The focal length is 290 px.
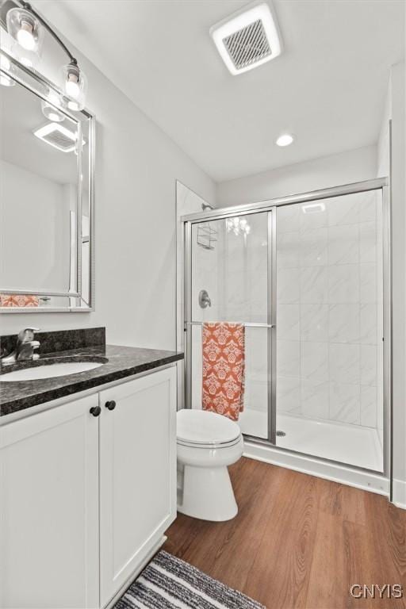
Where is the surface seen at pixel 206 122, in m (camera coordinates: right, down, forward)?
(0.03, -1.32, 2.07)

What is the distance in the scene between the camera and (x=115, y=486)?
94 centimetres

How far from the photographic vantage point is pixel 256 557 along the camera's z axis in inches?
48.4

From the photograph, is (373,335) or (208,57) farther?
(373,335)

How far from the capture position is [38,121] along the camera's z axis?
4.24 ft

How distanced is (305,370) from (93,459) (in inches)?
88.2

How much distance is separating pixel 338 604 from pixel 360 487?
81 centimetres

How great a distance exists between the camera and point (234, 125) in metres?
2.11

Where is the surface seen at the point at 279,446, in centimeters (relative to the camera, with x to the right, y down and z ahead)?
(54, 101, 203)

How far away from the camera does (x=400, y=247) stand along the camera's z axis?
5.29 feet

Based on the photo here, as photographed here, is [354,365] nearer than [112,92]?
No

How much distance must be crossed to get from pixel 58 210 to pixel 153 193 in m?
0.82

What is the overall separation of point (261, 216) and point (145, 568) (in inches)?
82.6

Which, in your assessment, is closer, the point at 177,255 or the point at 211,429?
the point at 211,429

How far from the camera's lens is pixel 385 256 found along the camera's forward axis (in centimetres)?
169

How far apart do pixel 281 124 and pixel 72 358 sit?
2.10 meters

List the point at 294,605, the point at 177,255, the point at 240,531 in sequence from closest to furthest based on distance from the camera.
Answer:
the point at 294,605 → the point at 240,531 → the point at 177,255

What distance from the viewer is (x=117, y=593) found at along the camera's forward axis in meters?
1.00

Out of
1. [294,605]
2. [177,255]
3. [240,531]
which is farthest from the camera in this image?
[177,255]

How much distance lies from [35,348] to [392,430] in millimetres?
1898

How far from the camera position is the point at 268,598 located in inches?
41.8

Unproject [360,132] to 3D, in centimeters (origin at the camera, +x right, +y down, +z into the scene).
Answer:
(119, -130, 217)

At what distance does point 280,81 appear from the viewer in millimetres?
1684
